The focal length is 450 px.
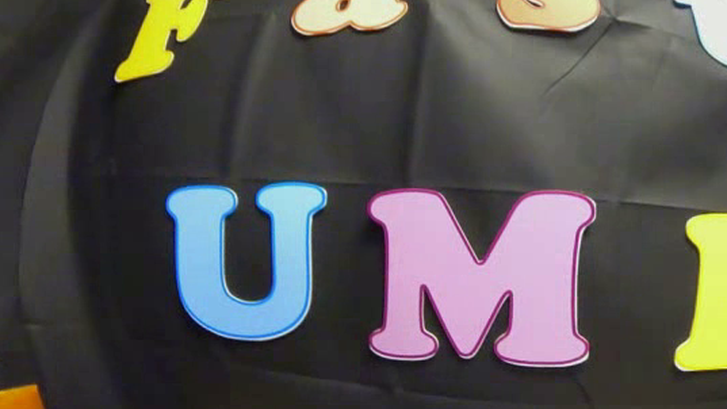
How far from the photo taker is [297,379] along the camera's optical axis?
72.8cm

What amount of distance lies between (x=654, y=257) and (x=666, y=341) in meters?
0.168

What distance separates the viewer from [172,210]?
80.0 cm

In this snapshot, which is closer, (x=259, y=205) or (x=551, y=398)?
(x=551, y=398)

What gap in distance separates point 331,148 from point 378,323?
1.130ft

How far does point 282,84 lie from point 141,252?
46.2 centimetres

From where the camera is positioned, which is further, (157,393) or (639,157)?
(157,393)

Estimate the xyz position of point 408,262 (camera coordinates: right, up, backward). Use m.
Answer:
(0.070, -0.104, -0.685)

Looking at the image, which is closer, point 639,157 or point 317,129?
point 639,157

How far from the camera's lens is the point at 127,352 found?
80.5 cm

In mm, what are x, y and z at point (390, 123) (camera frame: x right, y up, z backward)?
(41, 156, -734)

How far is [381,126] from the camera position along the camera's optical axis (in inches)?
29.05

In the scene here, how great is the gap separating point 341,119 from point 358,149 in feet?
0.239

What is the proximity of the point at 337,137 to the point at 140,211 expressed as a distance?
448mm

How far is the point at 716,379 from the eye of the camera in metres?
0.505

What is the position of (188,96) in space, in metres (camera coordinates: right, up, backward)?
(-0.379, 0.256, -0.836)

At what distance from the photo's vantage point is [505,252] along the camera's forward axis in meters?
0.644

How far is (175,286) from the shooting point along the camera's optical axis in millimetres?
792

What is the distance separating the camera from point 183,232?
787mm

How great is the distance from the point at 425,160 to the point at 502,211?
15.9 cm

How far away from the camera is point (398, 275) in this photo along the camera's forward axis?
2.252ft
